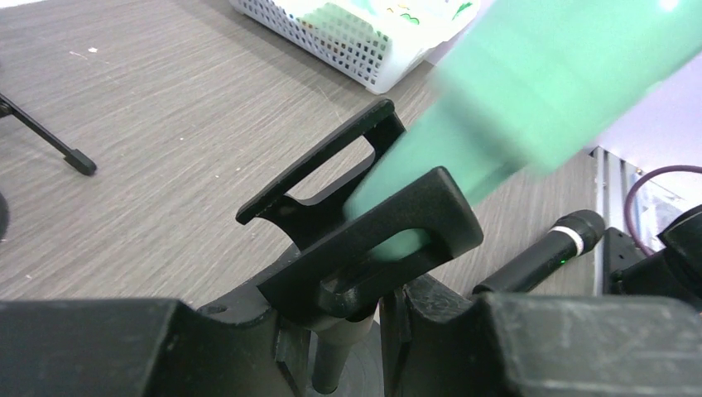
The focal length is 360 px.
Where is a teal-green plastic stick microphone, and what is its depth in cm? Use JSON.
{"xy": [556, 62], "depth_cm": 6.6}
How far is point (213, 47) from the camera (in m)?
0.454
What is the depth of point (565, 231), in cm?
37.1
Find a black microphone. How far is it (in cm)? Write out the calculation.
Pixel: (571, 239)
Edge pixels: (531, 246), (550, 275)
Size in pixels = √((550 − 531)² + (275 − 246)²) = 35 px
True size ≈ 3.2 cm
Distance = focal length × true size ÷ size in pixels = 360 × 3.2 ÷ 35 = 32.9 cm
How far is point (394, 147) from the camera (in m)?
0.083
